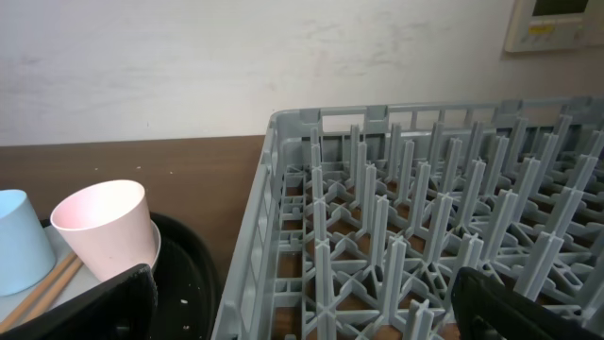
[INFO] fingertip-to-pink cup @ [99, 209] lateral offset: left by 20.6 centimeters
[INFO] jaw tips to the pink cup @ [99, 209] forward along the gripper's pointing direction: 19.3 centimeters
